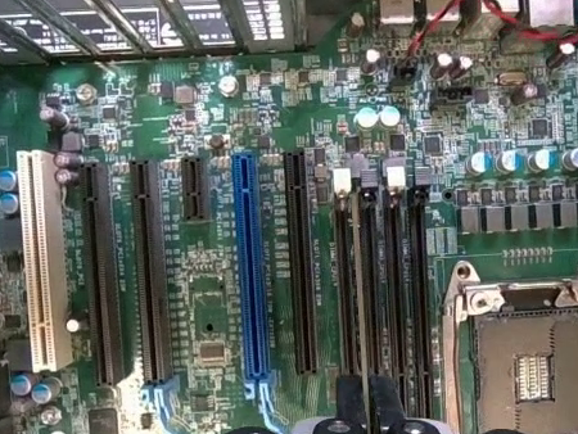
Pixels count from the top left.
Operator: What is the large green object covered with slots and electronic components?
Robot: A computer motherboard.
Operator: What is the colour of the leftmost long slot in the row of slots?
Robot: The leftmost long slot is off-white.
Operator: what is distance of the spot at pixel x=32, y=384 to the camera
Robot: 207 millimetres
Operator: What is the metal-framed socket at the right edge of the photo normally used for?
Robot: It is normally used to hold a computer's processor and connect it to the rest of the system.
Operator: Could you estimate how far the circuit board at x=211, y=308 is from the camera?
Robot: 213 millimetres
